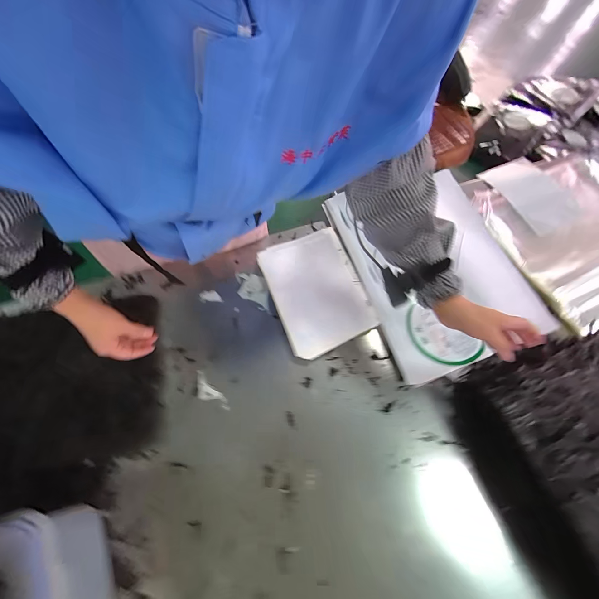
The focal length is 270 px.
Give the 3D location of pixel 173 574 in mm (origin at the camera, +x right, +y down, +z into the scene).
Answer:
(-204, 446, 445)

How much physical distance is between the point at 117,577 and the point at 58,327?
45.5 cm

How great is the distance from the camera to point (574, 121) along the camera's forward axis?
1648 millimetres

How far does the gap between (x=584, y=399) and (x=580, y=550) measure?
8.38 inches

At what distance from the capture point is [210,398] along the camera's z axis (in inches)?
21.86

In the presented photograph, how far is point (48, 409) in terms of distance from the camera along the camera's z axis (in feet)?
1.640

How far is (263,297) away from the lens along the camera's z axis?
2.106ft

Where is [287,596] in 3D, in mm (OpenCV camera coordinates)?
(-20, 482, 446)

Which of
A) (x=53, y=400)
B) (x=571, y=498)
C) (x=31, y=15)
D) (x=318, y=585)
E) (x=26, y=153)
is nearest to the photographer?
(x=31, y=15)

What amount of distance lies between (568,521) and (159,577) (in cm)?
63.4

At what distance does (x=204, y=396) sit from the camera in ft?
1.823

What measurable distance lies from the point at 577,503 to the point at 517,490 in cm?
8.2

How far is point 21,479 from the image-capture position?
0.452 meters

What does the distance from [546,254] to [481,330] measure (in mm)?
529

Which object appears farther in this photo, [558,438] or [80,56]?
[558,438]

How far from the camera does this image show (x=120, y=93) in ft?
0.519

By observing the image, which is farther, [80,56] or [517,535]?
[517,535]

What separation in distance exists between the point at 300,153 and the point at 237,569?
24.70 inches

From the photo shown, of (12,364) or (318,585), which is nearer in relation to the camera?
(318,585)

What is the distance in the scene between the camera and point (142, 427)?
528 mm

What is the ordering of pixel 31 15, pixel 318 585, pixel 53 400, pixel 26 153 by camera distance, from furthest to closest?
pixel 53 400 → pixel 318 585 → pixel 26 153 → pixel 31 15

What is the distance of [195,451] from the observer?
518mm

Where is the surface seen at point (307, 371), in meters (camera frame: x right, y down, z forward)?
(0.018, 0.153, 0.583)
